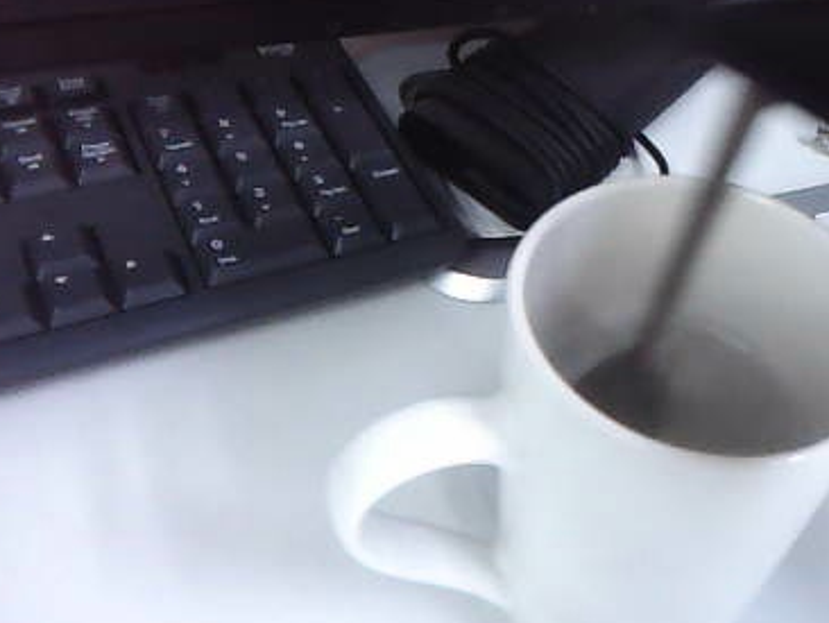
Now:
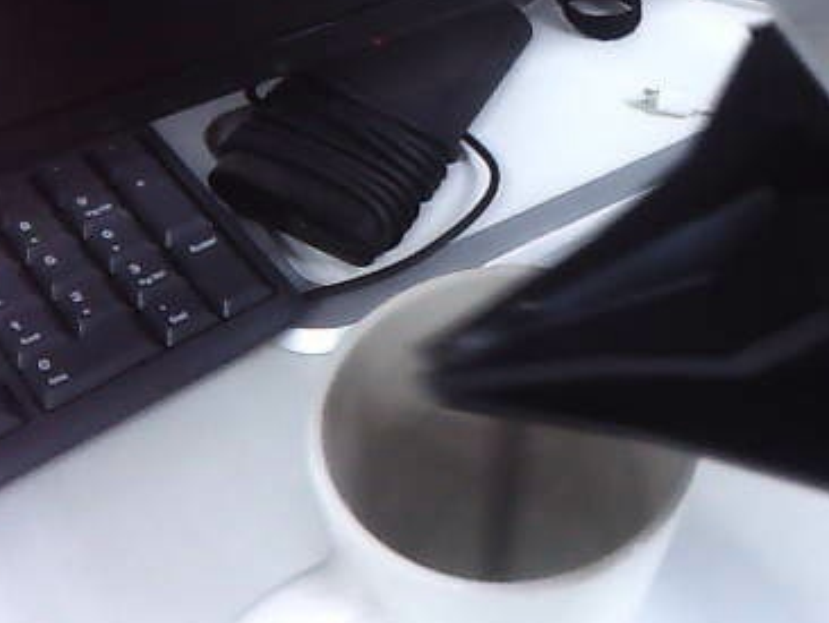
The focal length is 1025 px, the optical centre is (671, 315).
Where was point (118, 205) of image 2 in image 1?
[313, 123]
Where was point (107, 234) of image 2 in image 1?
[298, 145]
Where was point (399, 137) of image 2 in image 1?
[584, 116]
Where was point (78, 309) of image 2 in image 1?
[258, 203]
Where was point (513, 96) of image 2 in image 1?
[689, 112]
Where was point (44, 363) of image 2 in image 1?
[216, 243]
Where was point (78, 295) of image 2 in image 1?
[260, 192]
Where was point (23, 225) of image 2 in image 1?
[222, 122]
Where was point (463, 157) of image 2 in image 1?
[633, 155]
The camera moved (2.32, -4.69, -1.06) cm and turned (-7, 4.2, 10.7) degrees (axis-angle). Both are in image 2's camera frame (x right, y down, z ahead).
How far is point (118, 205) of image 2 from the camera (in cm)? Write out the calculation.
Same point in image 1: (313, 123)
Lens distortion: small
With the camera's turn undone = (313, 123) rotated by (7, -4.2, -10.7) degrees = (172, 65)
Disparity in y = 65 - 205 = -140 px
Pixels from centre = 65 - 315 = -250 px
Depth = (focal length * move down - pixels from centre * move ahead) / disparity = (1025 * (-4.69) - (-250) * (-1.06)) / (-140) = (-4807.25 - 265) / (-140) = -5072.25 / (-140) = 36.2 cm
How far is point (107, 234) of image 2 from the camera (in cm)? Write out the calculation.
Same point in image 1: (298, 145)
Lens distortion: small
With the camera's turn undone = (298, 145) rotated by (7, -4.2, -10.7) degrees = (161, 91)
Disparity in y = 91 - 234 = -143 px
Pixels from centre = 91 - 315 = -224 px
Depth = (focal length * move down - pixels from centre * move ahead) / disparity = (1025 * (-4.69) - (-224) * (-1.06)) / (-143) = (-4807.25 - 237.44) / (-143) = -5044.69 / (-143) = 35.3 cm
